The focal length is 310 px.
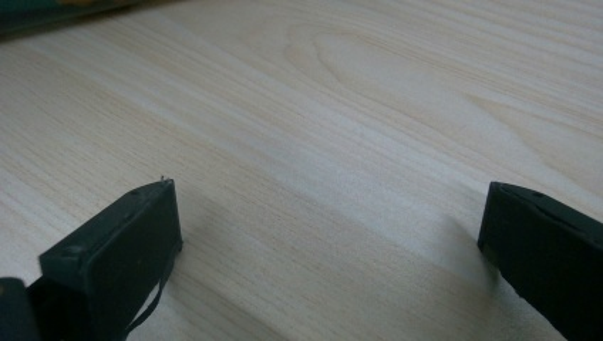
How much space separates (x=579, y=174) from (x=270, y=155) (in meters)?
0.109

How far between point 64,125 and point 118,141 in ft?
0.080

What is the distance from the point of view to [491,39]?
13.9 centimetres

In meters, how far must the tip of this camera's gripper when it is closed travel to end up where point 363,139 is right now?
0.023

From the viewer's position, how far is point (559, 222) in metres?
0.062

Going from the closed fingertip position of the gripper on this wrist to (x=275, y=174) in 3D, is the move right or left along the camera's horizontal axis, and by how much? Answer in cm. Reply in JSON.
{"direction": "left", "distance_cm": 1.8}

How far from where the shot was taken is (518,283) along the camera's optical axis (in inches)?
2.87

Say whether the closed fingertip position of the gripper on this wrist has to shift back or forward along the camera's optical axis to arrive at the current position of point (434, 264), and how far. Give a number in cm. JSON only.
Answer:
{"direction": "back", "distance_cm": 1.8}

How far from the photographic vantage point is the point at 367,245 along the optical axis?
0.318 feet

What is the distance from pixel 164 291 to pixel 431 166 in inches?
3.79

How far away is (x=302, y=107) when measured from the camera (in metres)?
0.122

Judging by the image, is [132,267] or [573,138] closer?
[132,267]

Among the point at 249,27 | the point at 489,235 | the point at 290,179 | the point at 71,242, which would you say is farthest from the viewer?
the point at 249,27

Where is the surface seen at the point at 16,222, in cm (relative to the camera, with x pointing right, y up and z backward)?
(-9.4, -1.7, -10.1)

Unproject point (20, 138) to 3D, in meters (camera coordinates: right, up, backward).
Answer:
(-0.106, 0.012, -0.116)

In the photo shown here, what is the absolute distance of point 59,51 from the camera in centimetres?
13.7

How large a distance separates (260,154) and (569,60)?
5.45 inches

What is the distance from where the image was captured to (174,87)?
127 millimetres

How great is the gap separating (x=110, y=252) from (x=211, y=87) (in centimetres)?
8.5

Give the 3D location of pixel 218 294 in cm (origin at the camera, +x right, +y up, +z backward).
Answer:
(-2.4, -3.7, -9.1)

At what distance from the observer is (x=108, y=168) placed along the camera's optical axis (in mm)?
110

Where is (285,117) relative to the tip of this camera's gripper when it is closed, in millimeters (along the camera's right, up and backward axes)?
(-15, 27, -7)

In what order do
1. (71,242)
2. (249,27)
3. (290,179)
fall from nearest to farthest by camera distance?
(71,242)
(290,179)
(249,27)

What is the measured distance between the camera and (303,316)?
8.8 centimetres

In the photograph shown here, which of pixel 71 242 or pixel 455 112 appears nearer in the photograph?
pixel 71 242

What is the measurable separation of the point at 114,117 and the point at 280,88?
66 millimetres

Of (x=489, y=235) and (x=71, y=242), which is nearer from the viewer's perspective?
(x=71, y=242)
